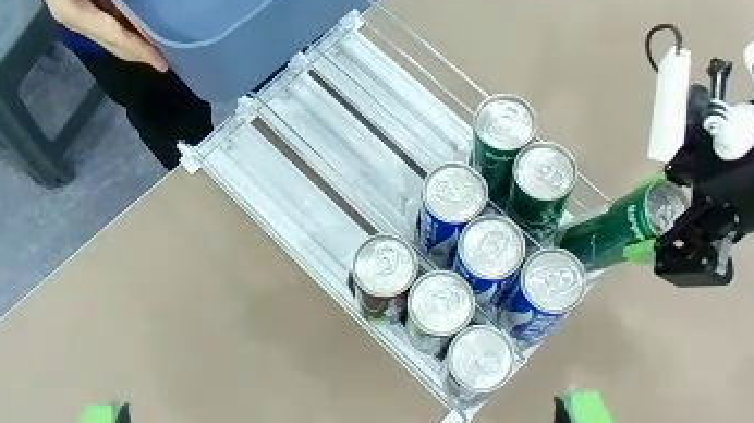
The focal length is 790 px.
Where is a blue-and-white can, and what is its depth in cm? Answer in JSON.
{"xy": [552, 282], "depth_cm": 57.9}
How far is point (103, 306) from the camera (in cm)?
73.7
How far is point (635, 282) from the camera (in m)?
0.716
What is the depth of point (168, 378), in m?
0.708
